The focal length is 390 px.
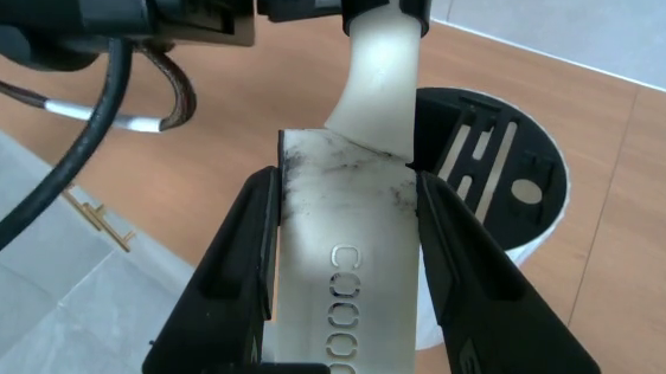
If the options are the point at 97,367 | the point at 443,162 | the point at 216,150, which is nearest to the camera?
the point at 443,162

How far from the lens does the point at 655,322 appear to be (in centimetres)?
40.7

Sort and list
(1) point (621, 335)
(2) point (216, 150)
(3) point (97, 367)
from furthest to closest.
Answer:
(3) point (97, 367), (2) point (216, 150), (1) point (621, 335)

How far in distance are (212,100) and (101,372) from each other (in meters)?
1.033

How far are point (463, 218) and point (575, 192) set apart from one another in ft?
1.595

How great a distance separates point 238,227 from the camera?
0.324ft

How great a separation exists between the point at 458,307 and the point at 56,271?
4.520 feet

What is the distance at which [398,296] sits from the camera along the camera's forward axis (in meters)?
0.116

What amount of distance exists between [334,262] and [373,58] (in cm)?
6.5

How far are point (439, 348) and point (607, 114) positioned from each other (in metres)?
0.455

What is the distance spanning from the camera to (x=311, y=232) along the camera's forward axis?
4.54 inches

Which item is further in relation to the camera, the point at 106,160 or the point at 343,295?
the point at 106,160

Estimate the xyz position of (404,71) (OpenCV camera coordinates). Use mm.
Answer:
(23, -37, 123)

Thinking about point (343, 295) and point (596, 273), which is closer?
point (343, 295)

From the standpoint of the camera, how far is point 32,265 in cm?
104.2

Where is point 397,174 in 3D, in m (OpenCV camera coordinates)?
(0.020, -0.004, 0.119)

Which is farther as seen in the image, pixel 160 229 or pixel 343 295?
pixel 160 229

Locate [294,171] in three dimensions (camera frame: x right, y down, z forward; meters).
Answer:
(-0.012, -0.005, 0.119)

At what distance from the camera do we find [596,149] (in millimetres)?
545

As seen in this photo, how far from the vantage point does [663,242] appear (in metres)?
0.464

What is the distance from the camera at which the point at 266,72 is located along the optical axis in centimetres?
66.4

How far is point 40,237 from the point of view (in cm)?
102.6

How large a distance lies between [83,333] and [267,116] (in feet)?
3.648
